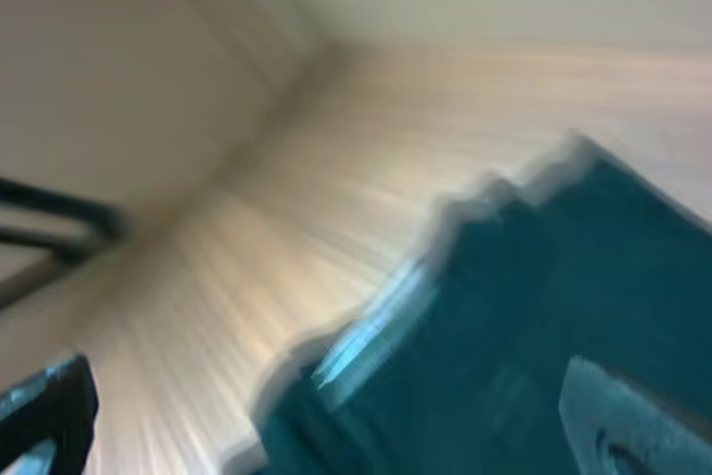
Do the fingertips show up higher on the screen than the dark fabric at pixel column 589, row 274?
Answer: No.
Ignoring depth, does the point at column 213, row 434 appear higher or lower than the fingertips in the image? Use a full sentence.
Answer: The point at column 213, row 434 is lower in the image.
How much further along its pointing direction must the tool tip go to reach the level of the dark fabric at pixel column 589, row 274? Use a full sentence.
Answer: The forward offset of the dark fabric at pixel column 589, row 274 from the gripper's fingertips along the tool axis is 17.8 cm.
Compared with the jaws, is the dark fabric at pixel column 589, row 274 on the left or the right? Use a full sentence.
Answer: For alignment with the dark fabric at pixel column 589, row 274, the direction of travel is right.
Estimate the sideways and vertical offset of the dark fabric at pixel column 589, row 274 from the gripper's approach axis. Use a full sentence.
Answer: To center the dark fabric at pixel column 589, row 274 on the tool axis, the gripper moves 15.0 cm to the right and 9.0 cm down.
